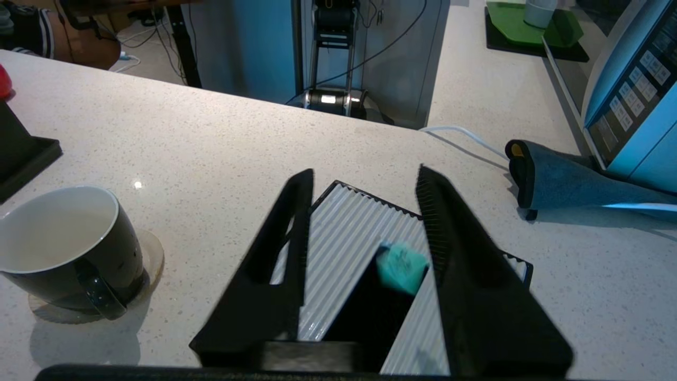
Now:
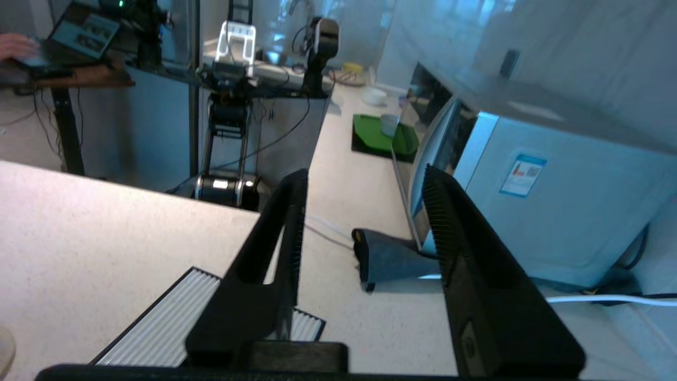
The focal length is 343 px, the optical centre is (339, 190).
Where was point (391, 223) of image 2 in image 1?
[549, 135]
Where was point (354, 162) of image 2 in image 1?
[492, 61]
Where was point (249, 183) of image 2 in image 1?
[356, 99]
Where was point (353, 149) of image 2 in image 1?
[489, 46]
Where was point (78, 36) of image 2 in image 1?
out of view
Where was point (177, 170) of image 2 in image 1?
[284, 87]
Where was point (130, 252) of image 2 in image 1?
[253, 164]
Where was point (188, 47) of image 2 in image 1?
out of view
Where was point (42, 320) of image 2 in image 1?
[182, 230]
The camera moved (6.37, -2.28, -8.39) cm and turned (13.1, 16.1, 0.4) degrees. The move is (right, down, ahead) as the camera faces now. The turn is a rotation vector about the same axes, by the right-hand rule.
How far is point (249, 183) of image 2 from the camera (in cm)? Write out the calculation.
In image 1: (356, 99)
Lens distortion: small
With the camera's turn undone = (356, 99) rotated by (-13.1, -16.1, -0.4) degrees = (258, 179)
Shift in x = 258 - 249 = 9 px, too small to triangulate
Depth by eye ≈ 167.6 cm
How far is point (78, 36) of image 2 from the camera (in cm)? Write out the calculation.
In image 1: out of view, so can't triangulate
Depth by eye ≈ 136.1 cm
